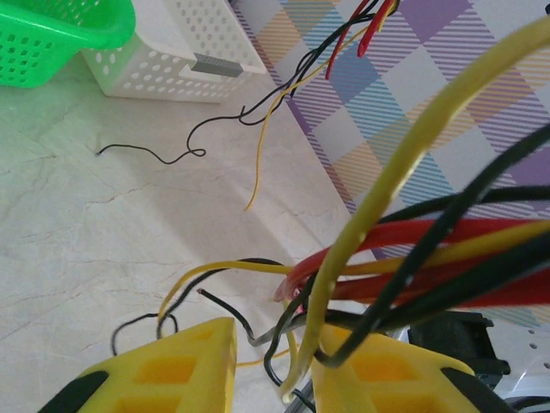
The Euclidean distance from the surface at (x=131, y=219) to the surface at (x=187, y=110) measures 191 millimeters.
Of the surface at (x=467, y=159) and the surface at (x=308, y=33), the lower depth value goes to the surface at (x=467, y=159).
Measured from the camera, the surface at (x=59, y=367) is 204 millimeters away.
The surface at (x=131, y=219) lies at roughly 289 millimeters from the camera.
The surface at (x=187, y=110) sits 426 millimeters from the camera.
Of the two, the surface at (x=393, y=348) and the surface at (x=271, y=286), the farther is the surface at (x=271, y=286).
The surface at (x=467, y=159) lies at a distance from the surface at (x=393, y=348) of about 627 millimeters.
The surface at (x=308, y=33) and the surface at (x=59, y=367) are 725 millimeters apart.
